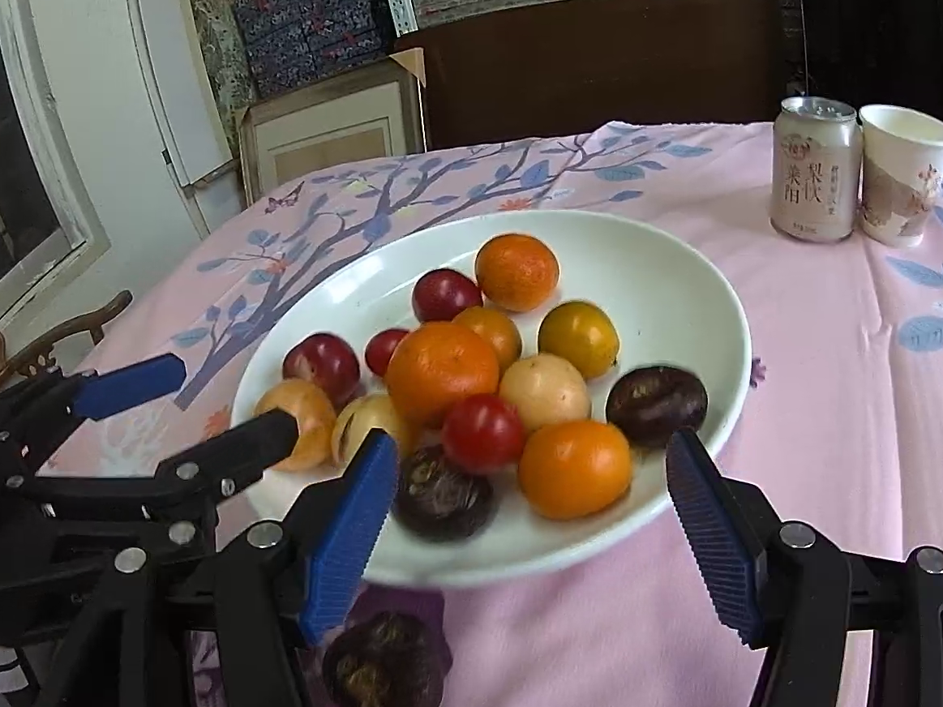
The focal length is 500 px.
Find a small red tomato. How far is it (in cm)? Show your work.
Pixel: (483, 431)
Edge pixels: (464, 399), (499, 469)
Size in the image = √((499 - 464)² + (469 - 399)²) = 78 px
Real size ≈ 2.7 cm
Distance = focal length × real size / size in the image = 500 × 2.7 / 78 = 17.3 cm
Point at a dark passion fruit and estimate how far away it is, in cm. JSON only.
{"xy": [386, 673], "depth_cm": 12.2}
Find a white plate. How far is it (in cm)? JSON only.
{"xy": [694, 292], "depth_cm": 24.9}
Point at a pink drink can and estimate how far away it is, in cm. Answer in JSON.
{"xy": [813, 168], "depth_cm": 27.6}
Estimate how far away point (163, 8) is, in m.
0.927
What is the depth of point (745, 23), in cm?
85.1
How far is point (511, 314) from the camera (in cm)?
29.1
